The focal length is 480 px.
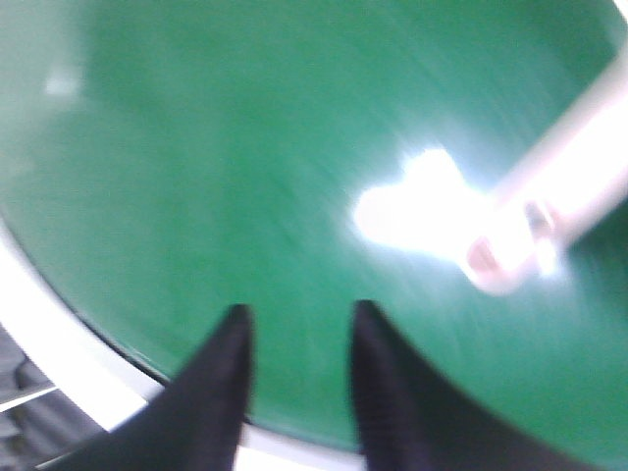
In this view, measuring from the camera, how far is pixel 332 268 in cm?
37.6

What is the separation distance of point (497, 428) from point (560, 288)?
250mm

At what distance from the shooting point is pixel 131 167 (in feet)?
1.647

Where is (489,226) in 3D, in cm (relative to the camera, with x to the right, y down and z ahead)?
(9.4, 0.5, 24.0)

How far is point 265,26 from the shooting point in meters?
0.393

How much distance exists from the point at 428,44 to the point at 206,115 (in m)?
0.207

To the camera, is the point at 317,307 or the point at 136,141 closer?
the point at 317,307

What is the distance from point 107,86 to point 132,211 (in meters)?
0.136

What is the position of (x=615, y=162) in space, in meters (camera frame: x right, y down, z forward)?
(0.137, -0.023, 0.211)

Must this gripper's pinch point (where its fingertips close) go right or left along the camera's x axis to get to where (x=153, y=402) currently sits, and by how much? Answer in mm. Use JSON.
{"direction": "left", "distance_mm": 24}

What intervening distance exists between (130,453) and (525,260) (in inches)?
8.43

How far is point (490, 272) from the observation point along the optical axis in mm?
232

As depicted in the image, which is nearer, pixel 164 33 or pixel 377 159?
pixel 377 159

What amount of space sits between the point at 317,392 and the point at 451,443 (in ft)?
1.081

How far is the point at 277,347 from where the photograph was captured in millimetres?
411

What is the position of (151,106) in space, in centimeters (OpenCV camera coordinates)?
(-14.5, -10.8, 48.1)

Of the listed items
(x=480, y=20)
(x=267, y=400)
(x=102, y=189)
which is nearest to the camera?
(x=480, y=20)

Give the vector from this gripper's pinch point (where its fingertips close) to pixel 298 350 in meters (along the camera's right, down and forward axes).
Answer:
(-0.001, 0.081, 0.278)

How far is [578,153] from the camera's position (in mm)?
219

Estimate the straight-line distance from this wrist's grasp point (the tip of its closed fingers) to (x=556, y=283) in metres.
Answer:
0.225

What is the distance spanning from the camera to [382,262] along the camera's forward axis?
0.354 meters

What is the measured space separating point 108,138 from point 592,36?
0.445 meters

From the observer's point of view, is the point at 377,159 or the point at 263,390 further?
the point at 263,390

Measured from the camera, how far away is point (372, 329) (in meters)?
0.104

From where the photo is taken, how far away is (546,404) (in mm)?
293

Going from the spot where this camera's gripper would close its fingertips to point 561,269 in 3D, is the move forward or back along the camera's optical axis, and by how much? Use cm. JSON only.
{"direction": "forward", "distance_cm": 16.4}

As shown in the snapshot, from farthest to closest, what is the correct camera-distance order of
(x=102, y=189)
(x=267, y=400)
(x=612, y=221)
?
(x=102, y=189), (x=267, y=400), (x=612, y=221)
